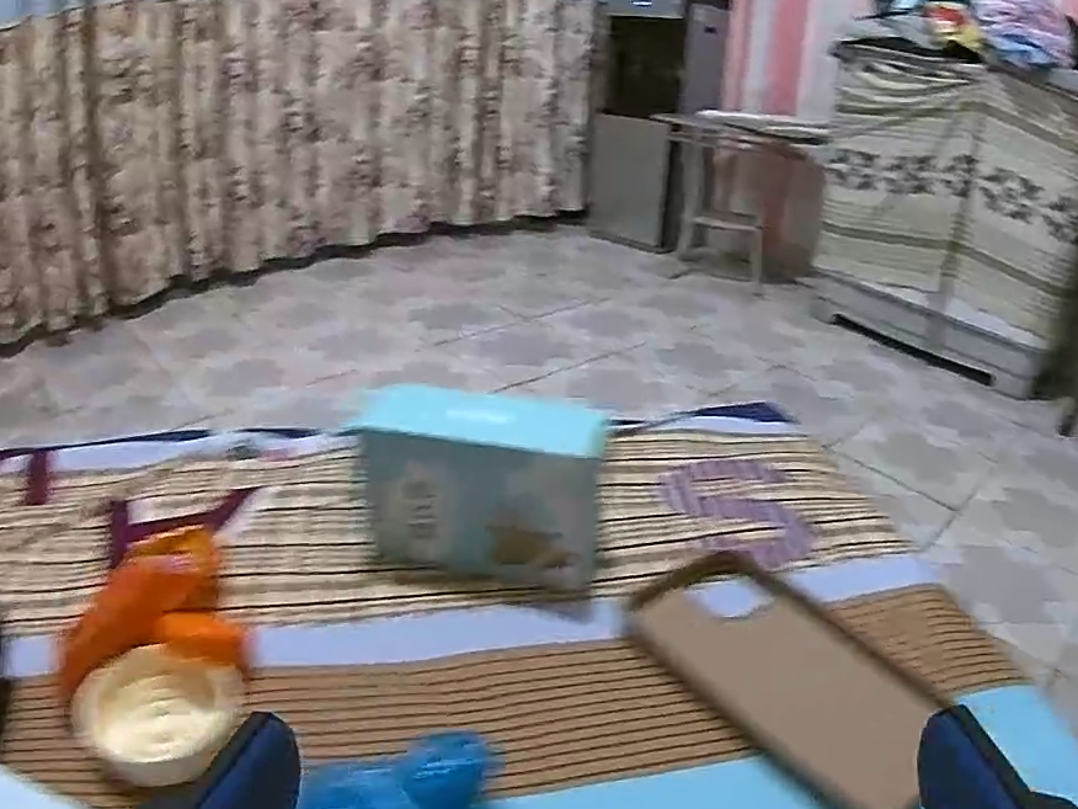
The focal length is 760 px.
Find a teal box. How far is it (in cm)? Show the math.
Position in the image: (483, 494)
Edges: (463, 583), (484, 395)
Span in the image = √((484 − 463)² + (583 − 395)²) = 189 px
True span ≈ 8.6 cm
Distance = focal length × true span / span in the image = 760 × 8.6 / 189 = 34.6 cm
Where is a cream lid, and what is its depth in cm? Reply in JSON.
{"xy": [156, 716], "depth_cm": 24.6}
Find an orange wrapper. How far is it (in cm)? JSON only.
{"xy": [158, 600], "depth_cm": 26.3}
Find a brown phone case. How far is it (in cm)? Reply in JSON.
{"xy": [790, 697], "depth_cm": 28.8}
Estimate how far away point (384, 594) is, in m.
0.33
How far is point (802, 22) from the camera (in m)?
2.29
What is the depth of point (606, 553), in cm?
36.8
